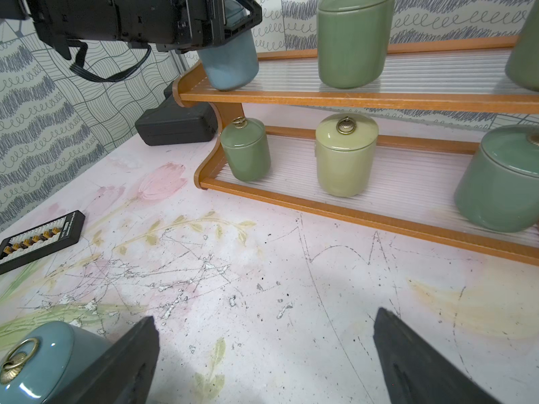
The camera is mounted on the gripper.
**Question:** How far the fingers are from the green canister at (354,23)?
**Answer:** Around 9.9 inches, I'd say.

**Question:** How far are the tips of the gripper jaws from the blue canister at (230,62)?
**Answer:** About 11.6 inches from the blue canister at (230,62).

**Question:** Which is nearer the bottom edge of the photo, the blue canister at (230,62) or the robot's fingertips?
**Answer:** The robot's fingertips are closer to the bottom edge than the blue canister at (230,62).

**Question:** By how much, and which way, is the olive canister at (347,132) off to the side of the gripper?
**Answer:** I'd say 4.0 inches right.

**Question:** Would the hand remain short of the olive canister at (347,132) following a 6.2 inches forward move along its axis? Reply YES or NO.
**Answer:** YES

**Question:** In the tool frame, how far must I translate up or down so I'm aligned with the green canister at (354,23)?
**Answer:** It's 5.1 inches up.

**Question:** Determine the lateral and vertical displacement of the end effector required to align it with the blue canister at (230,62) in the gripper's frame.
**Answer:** It's 1.8 inches left and 4.1 inches up in the gripper's frame.

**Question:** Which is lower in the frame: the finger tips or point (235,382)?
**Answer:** In the frame, point (235,382) appears lower than the finger tips.

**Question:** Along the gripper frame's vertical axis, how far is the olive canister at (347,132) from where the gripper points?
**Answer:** It's 1.2 inches up in the gripper's frame.

